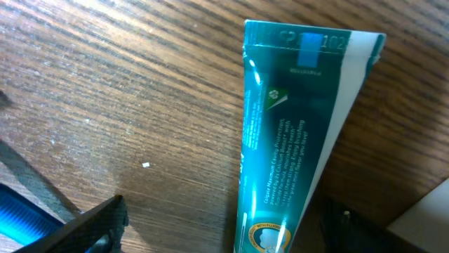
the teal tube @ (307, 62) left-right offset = Right 2 centimeters
